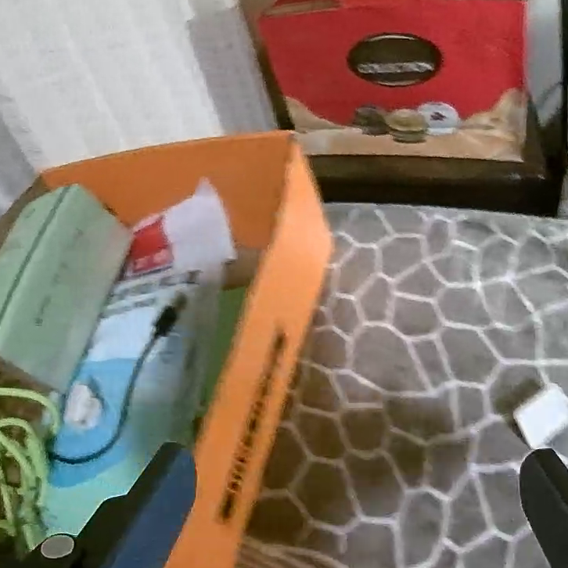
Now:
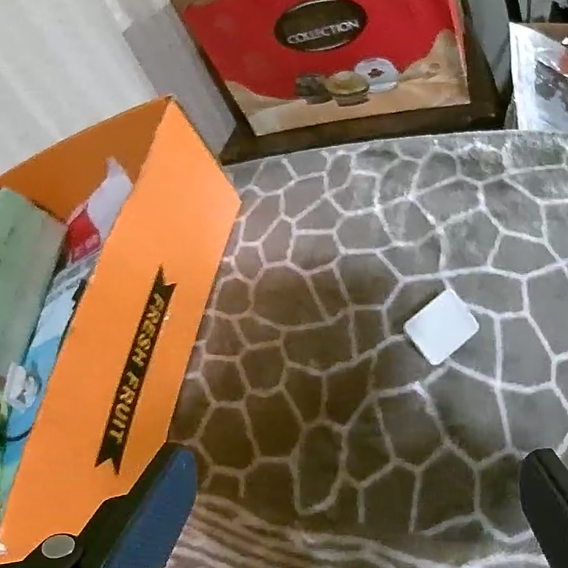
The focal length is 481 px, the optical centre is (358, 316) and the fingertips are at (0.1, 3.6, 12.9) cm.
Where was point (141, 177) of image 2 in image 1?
[278, 225]
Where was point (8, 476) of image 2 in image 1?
[59, 498]
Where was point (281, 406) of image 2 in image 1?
[383, 469]
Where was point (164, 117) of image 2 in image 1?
[291, 159]
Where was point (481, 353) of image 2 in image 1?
out of view
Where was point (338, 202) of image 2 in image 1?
[438, 270]
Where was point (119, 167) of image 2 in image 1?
[211, 189]
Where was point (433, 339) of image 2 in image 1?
[536, 427]
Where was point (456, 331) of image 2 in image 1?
[555, 422]
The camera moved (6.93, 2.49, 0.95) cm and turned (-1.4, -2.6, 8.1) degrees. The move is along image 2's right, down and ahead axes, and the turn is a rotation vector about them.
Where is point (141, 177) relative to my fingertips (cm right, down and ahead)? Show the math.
Match in image 1: (278, 225)
Lens distortion: too large to triangulate
Depth ≈ 20.2 cm
Right of the camera ≈ -10.2 cm
Down from the camera ≈ -6.5 cm
Offset = (right, down, depth) - fingertips = (-10.2, -6.5, 20.2) - (0.1, 3.6, 12.9) = (-10.3, -10.1, 7.3) cm
Between the fingers? no
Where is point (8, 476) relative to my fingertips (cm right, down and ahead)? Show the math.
Match in image 1: (59, 498)
Lens distortion: too large to triangulate
Depth ≈ 23.1 cm
Right of the camera ≈ -22.0 cm
Down from the camera ≈ 10.0 cm
Offset = (right, down, depth) - fingertips = (-22.0, 10.0, 23.1) - (0.1, 3.6, 12.9) = (-22.1, 6.4, 10.2) cm
Between the fingers? no
